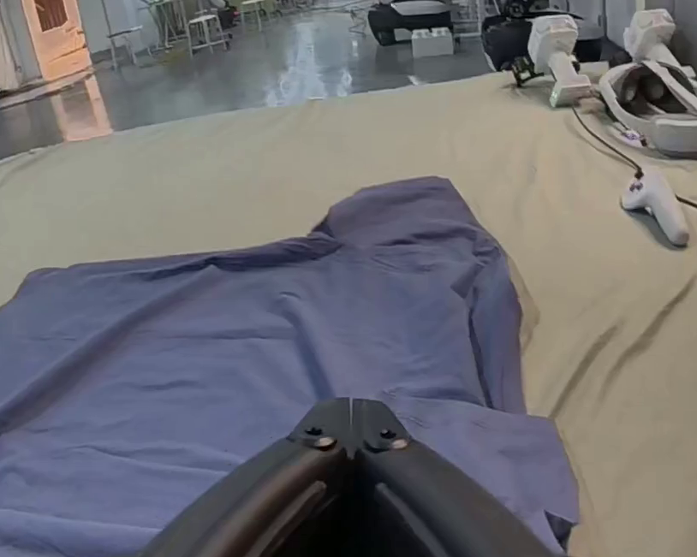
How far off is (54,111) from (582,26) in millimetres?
4928

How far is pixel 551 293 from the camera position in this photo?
0.466m

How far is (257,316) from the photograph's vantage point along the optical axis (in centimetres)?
50.6

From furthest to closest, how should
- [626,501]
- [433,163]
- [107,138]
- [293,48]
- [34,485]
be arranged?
[293,48]
[107,138]
[433,163]
[34,485]
[626,501]

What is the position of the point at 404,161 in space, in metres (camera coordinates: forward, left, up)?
(0.766, -0.091, 0.189)

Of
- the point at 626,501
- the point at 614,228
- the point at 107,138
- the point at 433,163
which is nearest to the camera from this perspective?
the point at 626,501

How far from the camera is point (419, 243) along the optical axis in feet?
1.823

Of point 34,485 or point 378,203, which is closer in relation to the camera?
point 34,485

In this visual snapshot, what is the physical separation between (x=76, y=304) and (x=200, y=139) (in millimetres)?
576

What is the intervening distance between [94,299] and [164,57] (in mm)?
6099

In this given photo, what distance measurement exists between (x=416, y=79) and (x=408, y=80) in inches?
2.61

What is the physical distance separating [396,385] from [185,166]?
0.684 metres

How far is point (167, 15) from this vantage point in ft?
19.800

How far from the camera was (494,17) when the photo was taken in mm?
2494

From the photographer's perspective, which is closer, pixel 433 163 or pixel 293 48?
pixel 433 163

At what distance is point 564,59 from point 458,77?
2.111m

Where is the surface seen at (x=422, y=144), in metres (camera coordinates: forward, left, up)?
(0.811, -0.129, 0.231)

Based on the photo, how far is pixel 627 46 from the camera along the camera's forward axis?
0.894m

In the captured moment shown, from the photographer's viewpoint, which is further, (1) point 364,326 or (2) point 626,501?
(1) point 364,326

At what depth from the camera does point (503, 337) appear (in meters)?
0.417

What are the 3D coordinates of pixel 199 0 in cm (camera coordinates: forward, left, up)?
(594.2, 217.4, 390.0)

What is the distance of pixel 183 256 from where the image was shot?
616 mm

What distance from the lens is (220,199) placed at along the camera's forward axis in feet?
2.455
